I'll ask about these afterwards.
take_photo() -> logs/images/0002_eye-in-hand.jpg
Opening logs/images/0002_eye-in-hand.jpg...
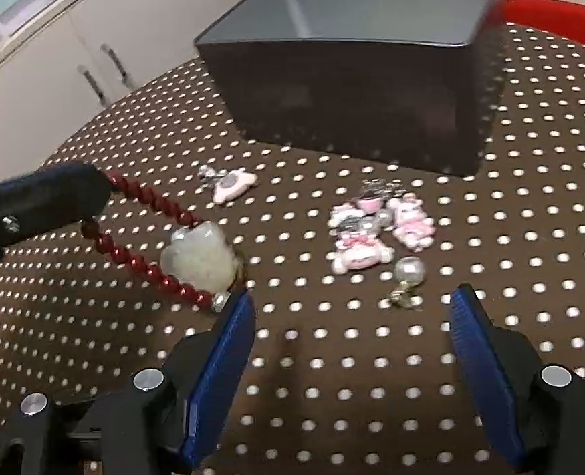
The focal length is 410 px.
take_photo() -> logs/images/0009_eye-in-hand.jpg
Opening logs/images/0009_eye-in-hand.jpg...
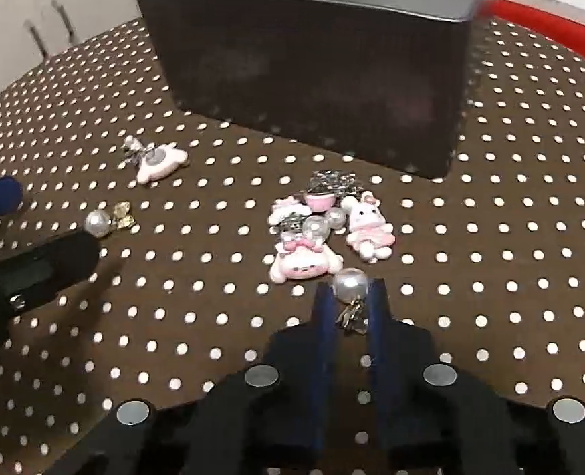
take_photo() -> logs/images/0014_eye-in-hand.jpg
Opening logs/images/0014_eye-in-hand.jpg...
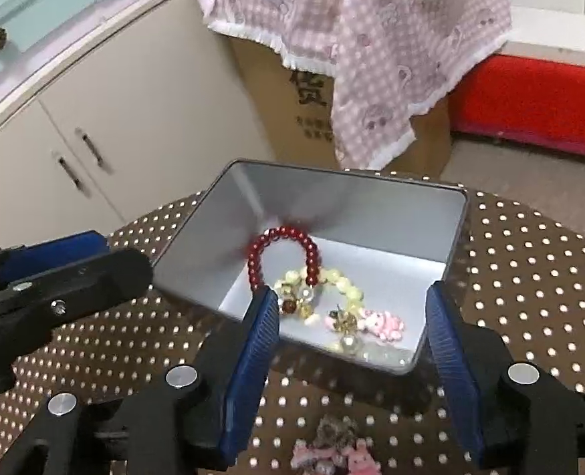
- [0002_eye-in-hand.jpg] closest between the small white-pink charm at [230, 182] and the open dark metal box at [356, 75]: The open dark metal box
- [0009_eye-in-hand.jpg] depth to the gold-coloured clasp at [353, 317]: 12.8 centimetres
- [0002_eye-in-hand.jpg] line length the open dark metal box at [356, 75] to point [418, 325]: 10.2 centimetres
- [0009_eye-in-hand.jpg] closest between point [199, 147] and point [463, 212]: Point [463, 212]
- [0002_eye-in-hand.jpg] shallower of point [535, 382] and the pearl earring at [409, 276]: Point [535, 382]
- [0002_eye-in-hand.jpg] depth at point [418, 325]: 14.6 centimetres
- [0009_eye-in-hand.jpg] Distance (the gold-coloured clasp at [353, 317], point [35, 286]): 10.0 centimetres
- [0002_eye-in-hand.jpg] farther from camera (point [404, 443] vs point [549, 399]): Point [404, 443]
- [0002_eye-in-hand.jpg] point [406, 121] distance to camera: 16.6 centimetres
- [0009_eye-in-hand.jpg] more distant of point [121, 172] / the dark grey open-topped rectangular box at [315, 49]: Point [121, 172]
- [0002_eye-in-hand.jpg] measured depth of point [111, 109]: 34.6 centimetres
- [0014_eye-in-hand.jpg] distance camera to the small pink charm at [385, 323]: 21.4 centimetres
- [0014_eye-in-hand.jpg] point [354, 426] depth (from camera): 19.4 centimetres
